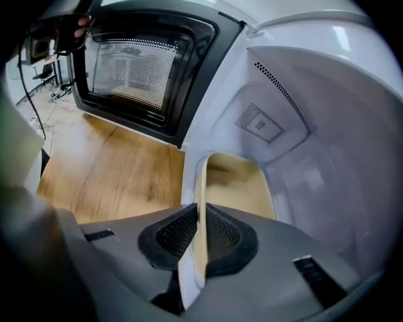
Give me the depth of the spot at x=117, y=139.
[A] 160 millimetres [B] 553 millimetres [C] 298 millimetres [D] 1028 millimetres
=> [A] 160 millimetres
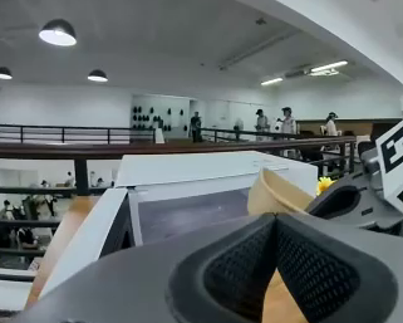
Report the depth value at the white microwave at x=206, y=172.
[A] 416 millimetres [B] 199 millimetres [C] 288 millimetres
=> [A] 416 millimetres
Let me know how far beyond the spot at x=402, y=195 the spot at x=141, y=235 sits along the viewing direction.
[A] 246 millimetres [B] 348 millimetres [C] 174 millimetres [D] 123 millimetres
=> [A] 246 millimetres
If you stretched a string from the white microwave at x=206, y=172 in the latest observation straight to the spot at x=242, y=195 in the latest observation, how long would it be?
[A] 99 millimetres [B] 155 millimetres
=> [B] 155 millimetres
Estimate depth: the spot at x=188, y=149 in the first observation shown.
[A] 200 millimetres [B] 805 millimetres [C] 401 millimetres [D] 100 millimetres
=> [A] 200 millimetres
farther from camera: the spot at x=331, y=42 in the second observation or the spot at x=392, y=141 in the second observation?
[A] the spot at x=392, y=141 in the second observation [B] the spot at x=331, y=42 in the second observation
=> [B] the spot at x=331, y=42 in the second observation
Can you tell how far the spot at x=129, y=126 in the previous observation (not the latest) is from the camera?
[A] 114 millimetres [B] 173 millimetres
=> [B] 173 millimetres
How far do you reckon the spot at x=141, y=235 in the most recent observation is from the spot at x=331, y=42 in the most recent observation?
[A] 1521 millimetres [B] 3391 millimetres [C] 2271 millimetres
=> [C] 2271 millimetres
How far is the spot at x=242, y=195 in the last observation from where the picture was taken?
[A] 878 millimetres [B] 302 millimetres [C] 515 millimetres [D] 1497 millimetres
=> [C] 515 millimetres
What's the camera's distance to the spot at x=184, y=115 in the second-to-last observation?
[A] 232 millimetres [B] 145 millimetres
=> [B] 145 millimetres
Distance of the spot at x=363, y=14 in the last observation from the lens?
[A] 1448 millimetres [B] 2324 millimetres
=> [A] 1448 millimetres
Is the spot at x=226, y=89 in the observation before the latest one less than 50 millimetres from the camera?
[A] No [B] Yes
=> [A] No
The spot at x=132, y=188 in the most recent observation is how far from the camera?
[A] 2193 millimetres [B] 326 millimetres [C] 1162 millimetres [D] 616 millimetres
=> [B] 326 millimetres
